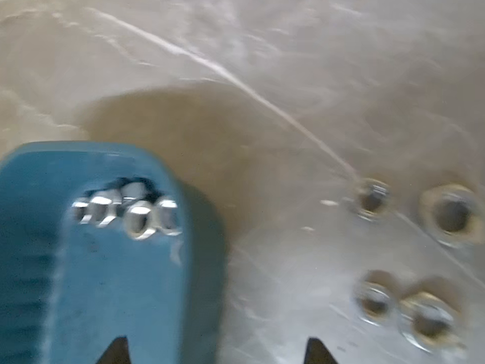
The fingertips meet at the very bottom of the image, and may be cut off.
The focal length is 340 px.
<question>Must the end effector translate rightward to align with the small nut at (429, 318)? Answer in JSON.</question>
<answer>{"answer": true}</answer>
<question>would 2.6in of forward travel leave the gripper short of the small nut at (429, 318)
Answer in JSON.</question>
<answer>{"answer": false}</answer>
